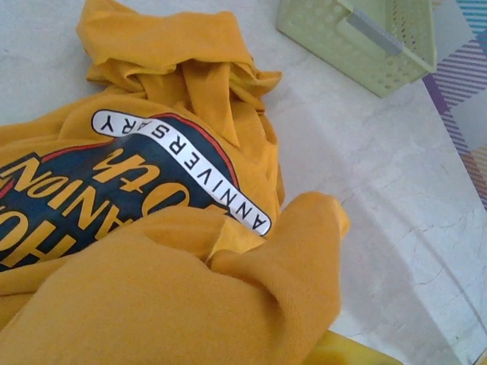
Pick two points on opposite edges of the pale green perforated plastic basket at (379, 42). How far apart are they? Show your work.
Real size ≈ 17.5 cm
Opposite edges: (306, 48), (434, 48)
Apparent size = 434 - 306 = 128 px
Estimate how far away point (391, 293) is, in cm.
37.8
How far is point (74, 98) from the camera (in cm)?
26.6
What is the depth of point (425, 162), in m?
0.498
